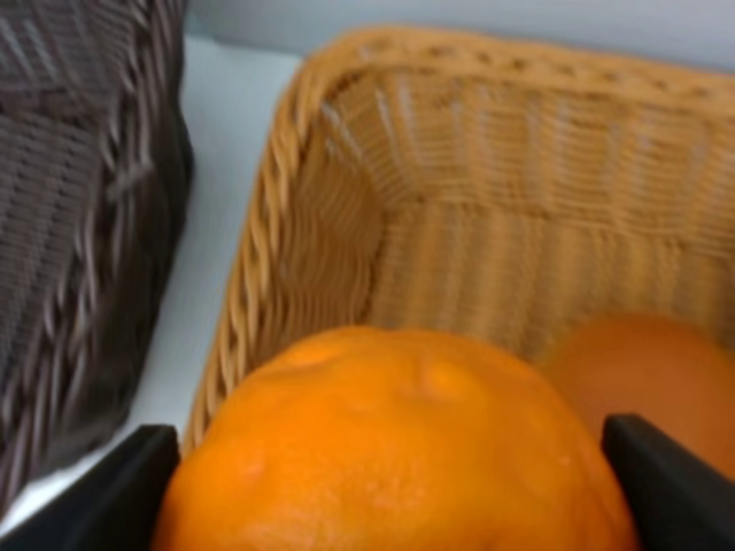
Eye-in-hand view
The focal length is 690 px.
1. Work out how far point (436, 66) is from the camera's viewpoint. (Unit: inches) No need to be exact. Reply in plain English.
It's roughly 9 inches from the lens.
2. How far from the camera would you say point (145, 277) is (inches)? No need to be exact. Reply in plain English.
Somewhere near 10 inches.
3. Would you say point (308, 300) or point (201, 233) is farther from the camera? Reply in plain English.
Point (201, 233), by depth.
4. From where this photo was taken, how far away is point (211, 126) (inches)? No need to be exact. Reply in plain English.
About 12 inches from the camera.
